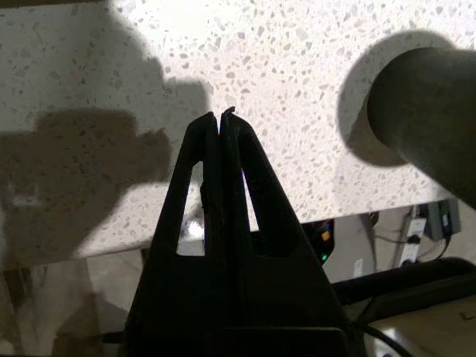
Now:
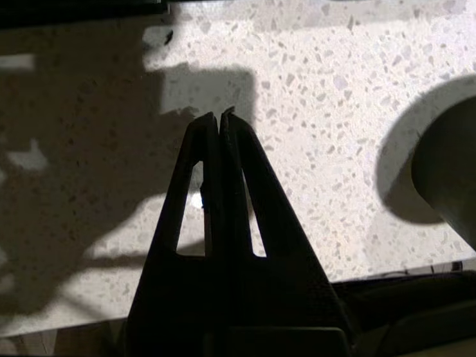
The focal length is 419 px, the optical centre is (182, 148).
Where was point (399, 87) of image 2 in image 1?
[350, 40]
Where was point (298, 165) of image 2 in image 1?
[271, 107]
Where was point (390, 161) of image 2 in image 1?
[348, 106]
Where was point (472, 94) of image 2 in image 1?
[412, 47]
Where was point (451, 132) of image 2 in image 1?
[394, 75]
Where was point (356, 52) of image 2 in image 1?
[312, 9]
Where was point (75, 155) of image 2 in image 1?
[86, 92]
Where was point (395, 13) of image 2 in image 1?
out of view
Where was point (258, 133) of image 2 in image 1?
[237, 77]
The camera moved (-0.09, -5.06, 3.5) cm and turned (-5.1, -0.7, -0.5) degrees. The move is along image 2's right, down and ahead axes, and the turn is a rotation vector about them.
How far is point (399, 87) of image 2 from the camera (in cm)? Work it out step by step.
In image 1: (350, 40)
Lens distortion: small
Corrected for the turn = (350, 40) rotated by (5.1, 0.7, 0.5) degrees = (362, 0)
Shift in y = 0 − 87 = -87 px
Pixels from centre = 0 − 148 = -148 px
Depth = (focal length × move down − pixels from centre × move ahead) ÷ shift = (419 × (-5.06) − (-148) × 3.5) ÷ (-87) = (-2120.14 − (-518)) ÷ (-87) = -1602.14 ÷ (-87) = 18.4 cm
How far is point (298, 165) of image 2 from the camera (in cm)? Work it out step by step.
In image 1: (271, 107)
Lens distortion: small
Corrected for the turn = (271, 107) rotated by (5.1, 0.7, 0.5) degrees = (278, 70)
Shift in y = 70 − 165 = -95 px
Pixels from centre = 70 − 148 = -78 px
Depth = (focal length × move down − pixels from centre × move ahead) ÷ shift = (419 × (-5.06) − (-78) × 3.5) ÷ (-95) = (-2120.14 − (-273)) ÷ (-95) = -1847.14 ÷ (-95) = 19.4 cm
